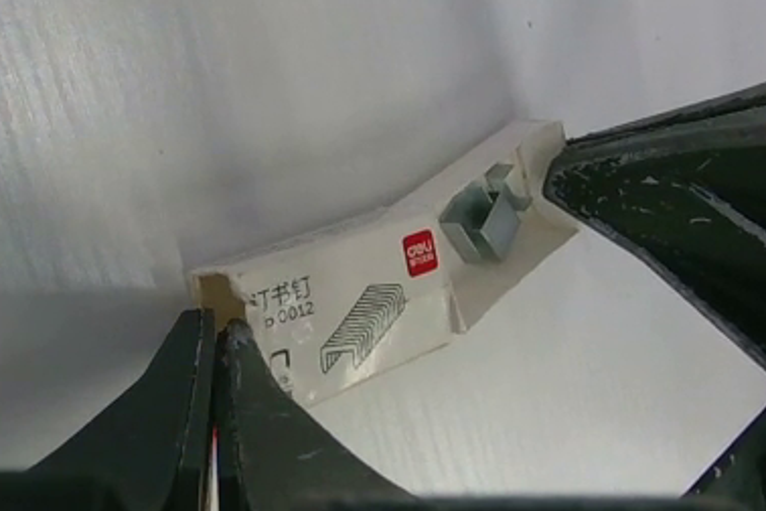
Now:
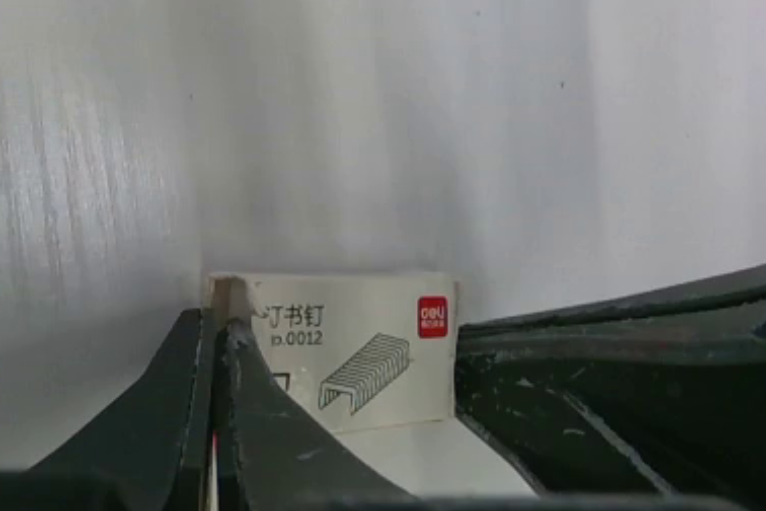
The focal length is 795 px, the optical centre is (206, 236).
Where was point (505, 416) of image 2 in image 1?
moved
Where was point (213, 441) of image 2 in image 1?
on the gripper
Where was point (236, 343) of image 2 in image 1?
on the gripper
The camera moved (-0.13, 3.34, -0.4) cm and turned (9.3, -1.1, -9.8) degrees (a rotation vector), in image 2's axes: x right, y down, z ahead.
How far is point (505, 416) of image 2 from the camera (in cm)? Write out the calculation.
Same point in image 1: it moved, so can't triangulate
Depth: about 16.2 cm
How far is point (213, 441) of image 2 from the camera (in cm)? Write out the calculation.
Same point in image 1: it moves with the camera, so can't triangulate
Depth: about 9.3 cm
